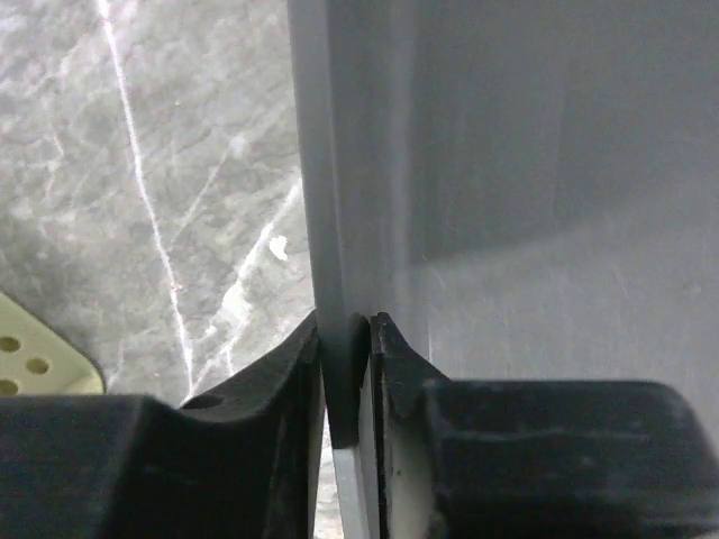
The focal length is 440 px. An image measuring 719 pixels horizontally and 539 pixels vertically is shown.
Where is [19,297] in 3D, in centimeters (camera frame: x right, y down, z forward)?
(-15.6, 1.4, 19.6)

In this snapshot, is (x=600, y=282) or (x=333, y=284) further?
(x=600, y=282)

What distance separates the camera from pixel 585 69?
0.14 meters

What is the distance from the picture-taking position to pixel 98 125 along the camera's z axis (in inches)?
6.61

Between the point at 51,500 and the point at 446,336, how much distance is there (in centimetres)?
16.3

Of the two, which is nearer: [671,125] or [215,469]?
[215,469]

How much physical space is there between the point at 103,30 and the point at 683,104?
203mm

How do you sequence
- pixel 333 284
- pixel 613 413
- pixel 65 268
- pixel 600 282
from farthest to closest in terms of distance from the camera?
pixel 65 268 → pixel 600 282 → pixel 333 284 → pixel 613 413

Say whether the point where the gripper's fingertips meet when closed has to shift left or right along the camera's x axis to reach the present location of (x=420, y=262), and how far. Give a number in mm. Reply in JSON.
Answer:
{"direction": "right", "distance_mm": 24}

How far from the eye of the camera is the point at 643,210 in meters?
0.16

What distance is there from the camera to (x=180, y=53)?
6.19 inches

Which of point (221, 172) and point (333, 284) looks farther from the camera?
point (221, 172)

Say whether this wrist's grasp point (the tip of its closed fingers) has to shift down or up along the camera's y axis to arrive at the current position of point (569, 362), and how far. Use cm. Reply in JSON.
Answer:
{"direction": "down", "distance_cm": 2.3}

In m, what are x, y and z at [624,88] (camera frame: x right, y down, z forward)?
(0.086, -0.060, 0.146)

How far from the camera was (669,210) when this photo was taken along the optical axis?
15.8 cm

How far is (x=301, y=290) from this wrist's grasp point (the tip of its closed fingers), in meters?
0.04

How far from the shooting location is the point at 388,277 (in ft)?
0.56

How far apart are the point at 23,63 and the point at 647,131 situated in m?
0.23

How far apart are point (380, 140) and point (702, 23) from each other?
0.11 m

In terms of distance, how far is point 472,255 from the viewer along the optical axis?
0.17 m

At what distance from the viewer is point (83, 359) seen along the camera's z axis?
0.20 m

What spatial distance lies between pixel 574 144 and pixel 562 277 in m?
0.05

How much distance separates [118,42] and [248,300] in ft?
0.35

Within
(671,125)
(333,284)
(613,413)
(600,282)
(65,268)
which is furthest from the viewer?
(65,268)

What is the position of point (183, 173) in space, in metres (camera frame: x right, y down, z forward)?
(-0.072, -0.036, 0.171)

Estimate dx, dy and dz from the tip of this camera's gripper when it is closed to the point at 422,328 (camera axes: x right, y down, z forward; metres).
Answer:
(0.026, 0.009, 0.032)

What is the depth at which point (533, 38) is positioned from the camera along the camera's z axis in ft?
0.47
